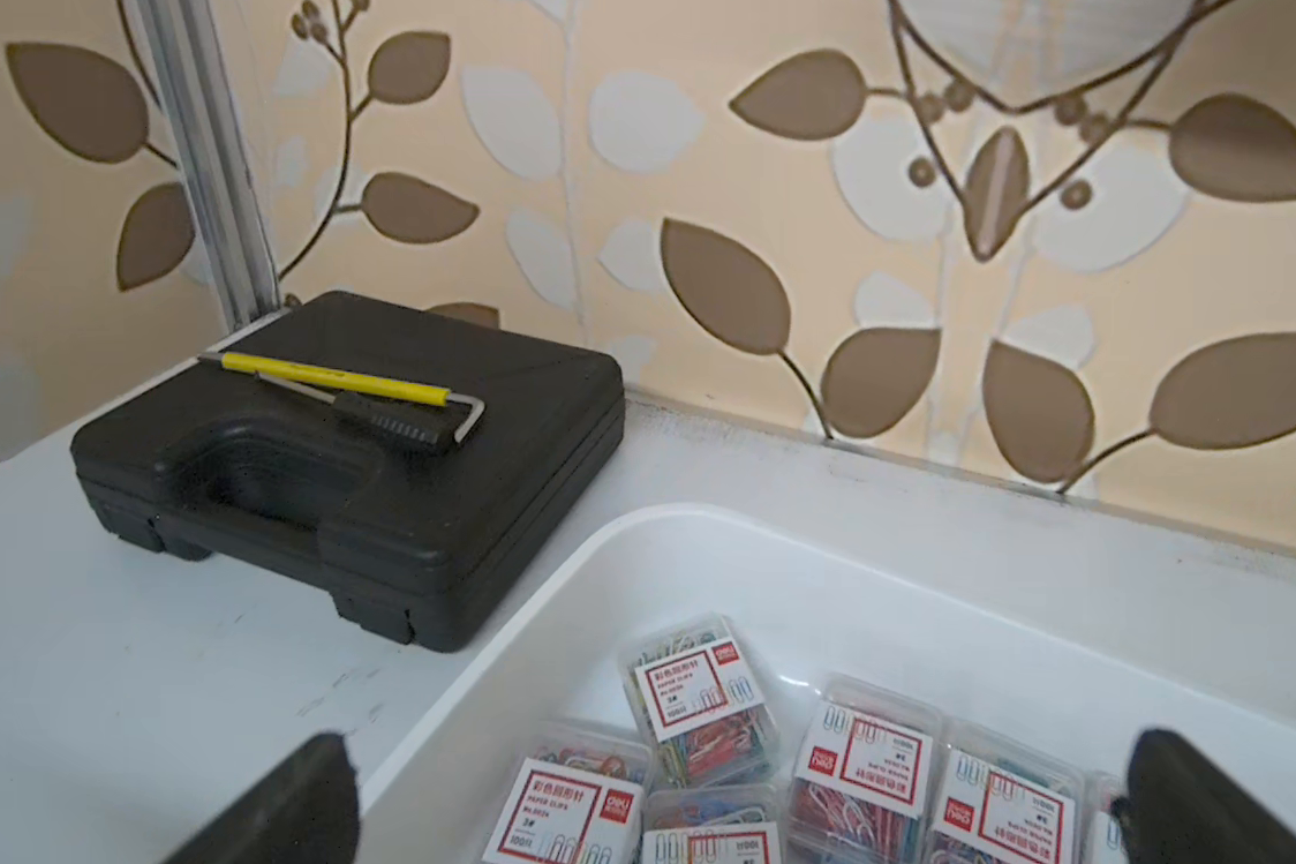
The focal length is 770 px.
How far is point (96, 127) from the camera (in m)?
0.576
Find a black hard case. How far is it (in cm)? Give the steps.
Pixel: (218, 464)
Edges: (118, 406), (564, 512)
Span in pixels = √((564 − 118)² + (512 − 406)²) = 458 px
True span ≈ 25.6 cm
Depth = focal length × true span ÷ span in pixels = 770 × 25.6 ÷ 458 = 43.0 cm
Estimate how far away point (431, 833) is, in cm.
27.7
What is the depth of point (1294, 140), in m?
0.406
